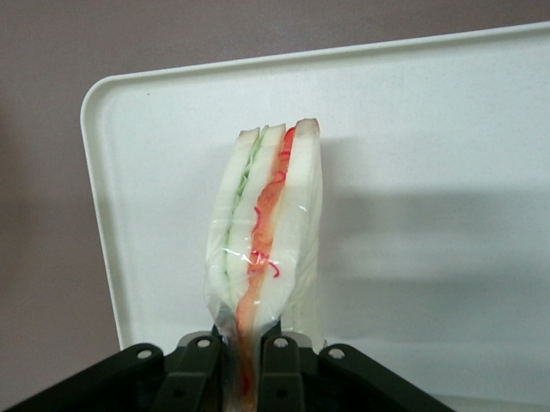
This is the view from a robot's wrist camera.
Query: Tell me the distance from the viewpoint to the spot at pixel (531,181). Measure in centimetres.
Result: 20.6
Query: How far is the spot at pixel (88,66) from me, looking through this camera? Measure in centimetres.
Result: 25.6
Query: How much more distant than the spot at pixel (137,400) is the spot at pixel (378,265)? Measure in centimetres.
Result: 13.1
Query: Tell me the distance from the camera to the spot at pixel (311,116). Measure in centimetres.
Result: 22.6
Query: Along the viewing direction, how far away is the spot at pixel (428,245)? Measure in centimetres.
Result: 22.7
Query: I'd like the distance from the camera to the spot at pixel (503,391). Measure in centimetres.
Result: 23.7
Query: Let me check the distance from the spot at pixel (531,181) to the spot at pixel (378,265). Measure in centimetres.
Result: 10.8
